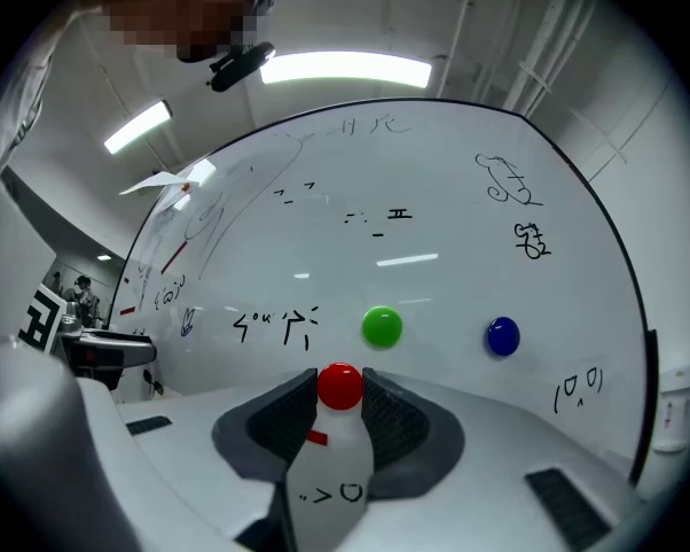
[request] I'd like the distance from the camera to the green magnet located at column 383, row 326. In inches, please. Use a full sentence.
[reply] In this image, the depth of the green magnet located at column 383, row 326 is roughly 4.7 inches.
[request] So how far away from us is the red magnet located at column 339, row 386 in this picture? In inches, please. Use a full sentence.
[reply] Measured from the camera, the red magnet located at column 339, row 386 is 4.0 inches away.
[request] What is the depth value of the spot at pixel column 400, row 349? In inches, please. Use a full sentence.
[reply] In camera coordinates, the spot at pixel column 400, row 349 has a depth of 4.6 inches.
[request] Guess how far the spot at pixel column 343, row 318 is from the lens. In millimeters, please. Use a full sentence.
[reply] Seen from the camera, the spot at pixel column 343, row 318 lies at a depth of 135 millimeters.
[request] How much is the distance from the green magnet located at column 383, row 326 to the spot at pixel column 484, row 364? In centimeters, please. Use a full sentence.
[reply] A straight line from the green magnet located at column 383, row 326 to the spot at pixel column 484, row 364 would be 8.3 centimeters long.
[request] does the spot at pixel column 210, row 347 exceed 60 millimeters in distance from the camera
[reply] Yes
